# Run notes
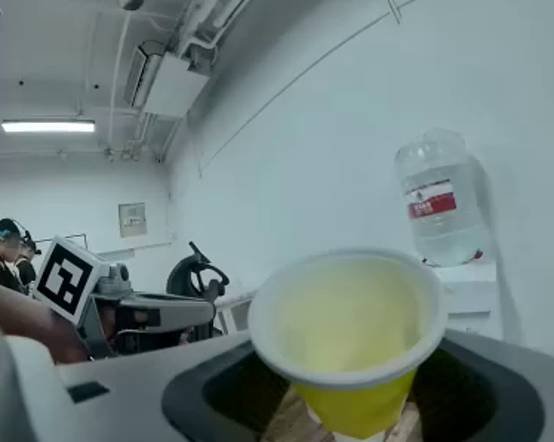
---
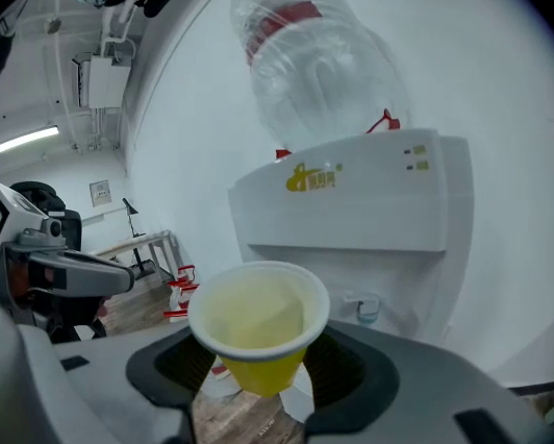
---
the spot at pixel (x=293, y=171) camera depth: 16.4 cm
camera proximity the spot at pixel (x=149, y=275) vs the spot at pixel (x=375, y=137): The spot at pixel (x=375, y=137)
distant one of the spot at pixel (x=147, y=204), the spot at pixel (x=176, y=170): The spot at pixel (x=147, y=204)
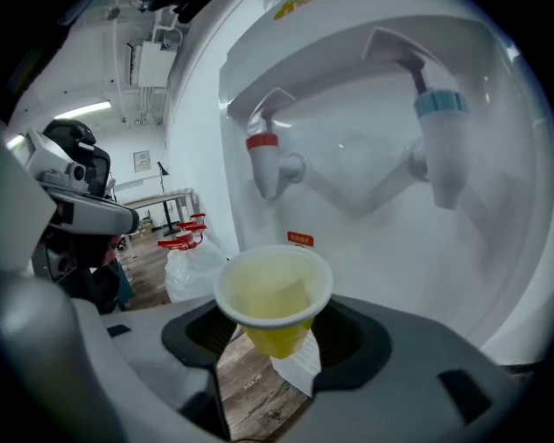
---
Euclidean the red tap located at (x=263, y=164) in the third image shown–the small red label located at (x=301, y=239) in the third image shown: 9.1 cm
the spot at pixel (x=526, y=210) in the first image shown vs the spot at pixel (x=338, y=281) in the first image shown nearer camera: The spot at pixel (x=338, y=281) in the first image shown
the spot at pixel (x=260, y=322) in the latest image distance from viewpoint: 5.2 cm
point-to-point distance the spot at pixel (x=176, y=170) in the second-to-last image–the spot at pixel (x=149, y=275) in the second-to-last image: 199.5 cm
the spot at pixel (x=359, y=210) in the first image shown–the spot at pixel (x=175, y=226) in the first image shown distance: 300.0 cm
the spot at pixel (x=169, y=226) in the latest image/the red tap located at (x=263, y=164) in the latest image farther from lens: The spot at pixel (x=169, y=226) in the latest image
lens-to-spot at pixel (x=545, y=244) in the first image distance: 40.3 cm
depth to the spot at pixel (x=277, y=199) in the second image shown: 18.5 cm
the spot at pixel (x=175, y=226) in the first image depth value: 336.4 cm
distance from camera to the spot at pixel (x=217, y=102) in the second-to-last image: 56.5 cm
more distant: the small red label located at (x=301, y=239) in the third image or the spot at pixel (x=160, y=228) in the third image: The spot at pixel (x=160, y=228) in the third image
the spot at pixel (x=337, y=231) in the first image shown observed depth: 114.9 cm
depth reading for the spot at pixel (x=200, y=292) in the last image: 33.1 cm
